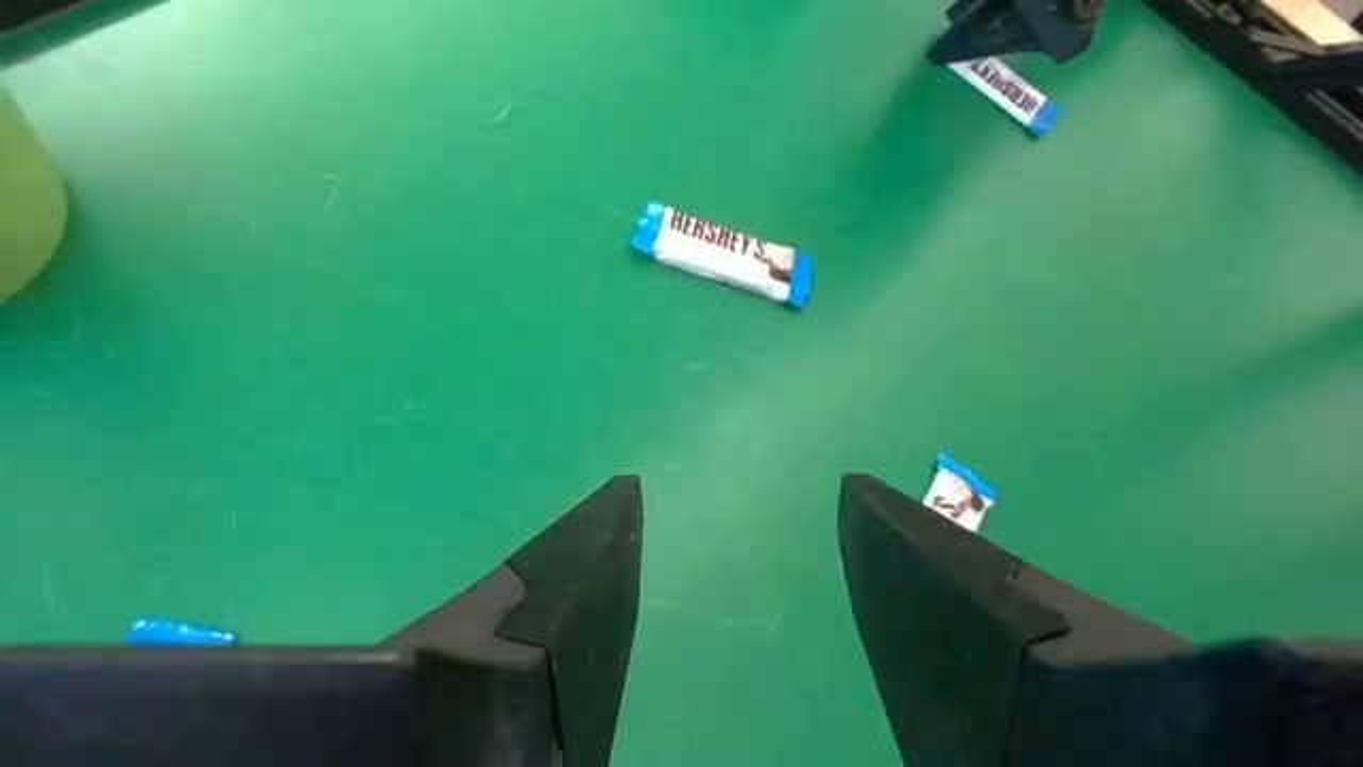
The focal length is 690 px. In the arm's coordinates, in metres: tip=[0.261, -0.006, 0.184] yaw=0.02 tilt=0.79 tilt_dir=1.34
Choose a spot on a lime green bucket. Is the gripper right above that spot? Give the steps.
Lime green bucket: pixel (45, 224)
Where the gripper would land: (597, 620)
Error right in the image: about -0.229 m
Error up in the image: about 0.143 m
Image right, in the arm's axes = (cos(yaw), sin(yaw)) = (cos(0.02), sin(0.02)) = (1.000, 0.020)
Image up, in the arm's axes = (-sin(yaw), cos(yaw)) = (-0.020, 1.000)
Move = error right * image right + error up * image up = -0.229 * (1.000, 0.020) + 0.143 * (-0.020, 1.000) = (-0.232, 0.138) m
Target = tip + move = (0.261, -0.006) + (-0.232, 0.138) = (0.029, 0.132) m
Distance to move = sqrt((-0.232)^2 + 0.138^2) = 0.270 m
Lined up (within 0.02 m)? 0.270 >= 0.02, so no
